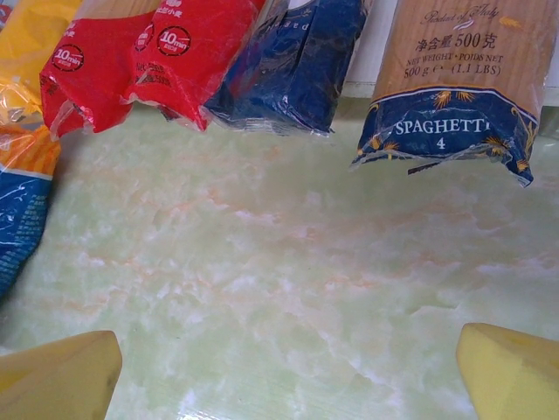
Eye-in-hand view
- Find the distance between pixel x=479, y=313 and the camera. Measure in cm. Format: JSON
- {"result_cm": 20.2}
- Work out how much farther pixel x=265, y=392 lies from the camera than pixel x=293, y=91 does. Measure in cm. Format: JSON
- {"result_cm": 6.1}
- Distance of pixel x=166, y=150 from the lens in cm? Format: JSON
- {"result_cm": 32.7}
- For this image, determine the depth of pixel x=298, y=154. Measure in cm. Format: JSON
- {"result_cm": 27.6}
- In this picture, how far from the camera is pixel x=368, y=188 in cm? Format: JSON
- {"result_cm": 24.8}
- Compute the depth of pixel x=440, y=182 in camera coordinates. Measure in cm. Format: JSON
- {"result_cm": 23.1}
